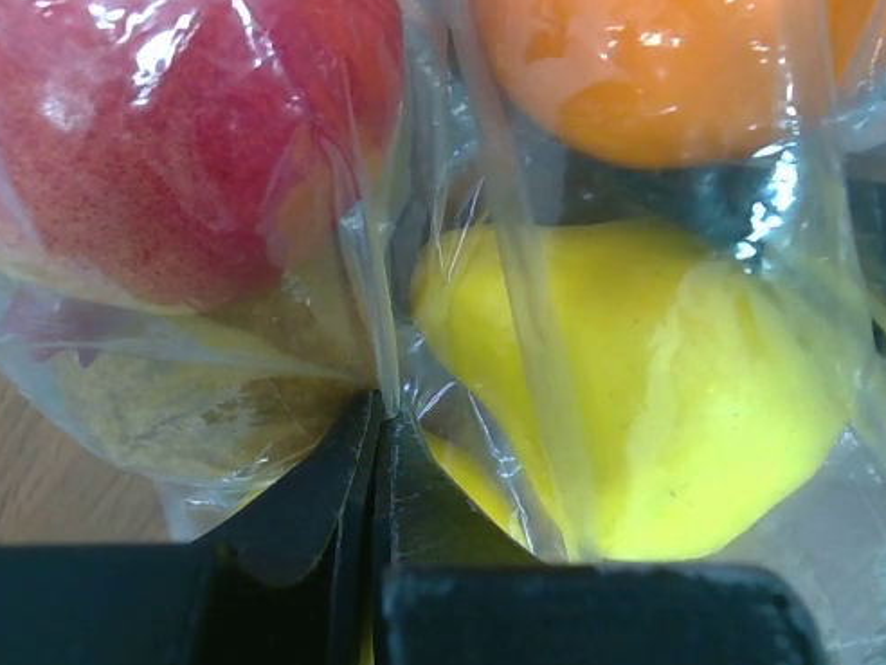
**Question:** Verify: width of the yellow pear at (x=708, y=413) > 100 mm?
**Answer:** no

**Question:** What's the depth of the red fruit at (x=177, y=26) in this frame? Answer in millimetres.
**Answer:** 112 mm

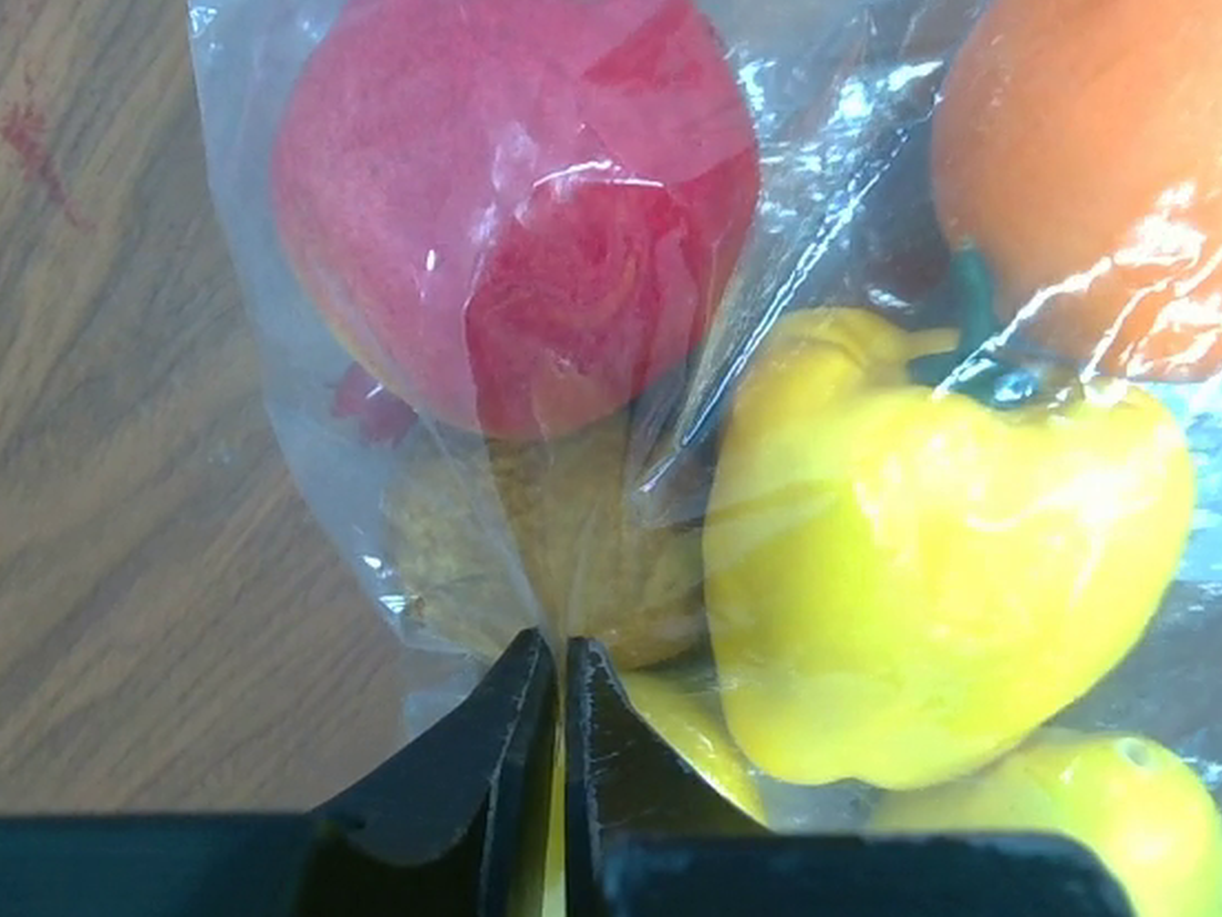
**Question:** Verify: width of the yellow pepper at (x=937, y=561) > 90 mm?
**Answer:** no

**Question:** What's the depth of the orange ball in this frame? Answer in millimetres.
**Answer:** 114 mm

